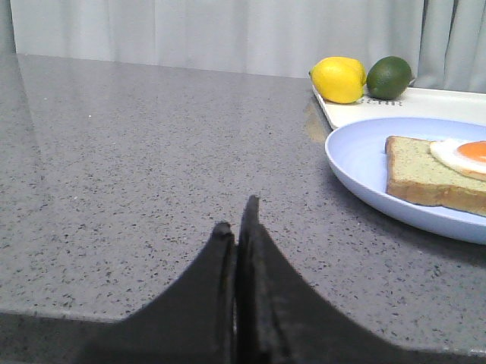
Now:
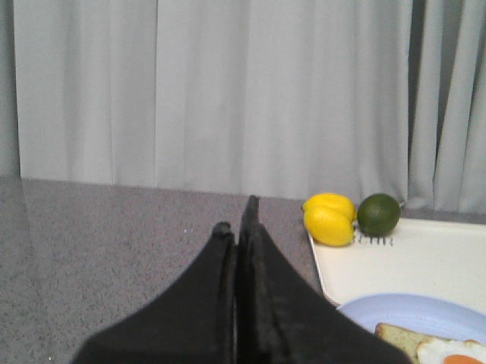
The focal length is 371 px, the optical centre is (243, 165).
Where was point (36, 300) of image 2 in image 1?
[40, 122]
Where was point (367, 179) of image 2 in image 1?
[378, 54]
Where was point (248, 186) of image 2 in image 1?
[253, 64]
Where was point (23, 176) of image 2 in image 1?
[19, 51]
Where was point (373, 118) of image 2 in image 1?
out of view
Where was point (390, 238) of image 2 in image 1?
[399, 102]
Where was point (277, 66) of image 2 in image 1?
out of view
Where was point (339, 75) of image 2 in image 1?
out of view
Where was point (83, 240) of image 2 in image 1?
[85, 91]
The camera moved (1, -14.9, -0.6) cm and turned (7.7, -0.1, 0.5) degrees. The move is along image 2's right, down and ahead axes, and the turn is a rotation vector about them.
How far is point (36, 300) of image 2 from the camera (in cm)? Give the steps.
In image 1: (40, 122)
Lens distortion: small
With the camera's turn undone = (40, 122) rotated by (-7.7, 0.1, -0.5) degrees = (42, 174)
Parallax in y = 174 - 300 = -126 px
Pixels from centre = 174 - 165 = 9 px
Depth = (focal length · move down - pixels from centre · move ahead) / parallax = (371 · (-14.9) - 9 · (-0.6)) / (-126) = (-5527.9 - (-5.4)) / (-126) = -5522.5 / (-126) = 43.8 cm
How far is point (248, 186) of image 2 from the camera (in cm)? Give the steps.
In image 1: (253, 64)
Lens distortion: small
With the camera's turn undone = (253, 64) rotated by (-7.7, 0.1, -0.5) degrees = (253, 116)
Parallax in y = 116 - 186 = -70 px
Pixels from centre = 116 - 165 = -49 px
Depth = (focal length · move down - pixels from centre · move ahead) / parallax = (371 · (-14.9) - (-49) · (-0.6)) / (-70) = (-5527.9 - 29.4) / (-70) = -5557.3 / (-70) = 79.4 cm
